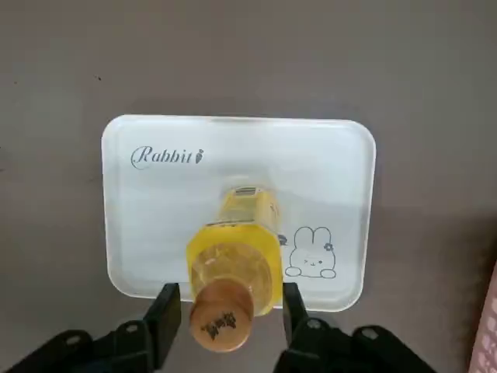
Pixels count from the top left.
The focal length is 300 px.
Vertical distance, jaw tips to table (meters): 0.197
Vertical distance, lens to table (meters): 0.342
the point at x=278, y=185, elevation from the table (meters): 0.000
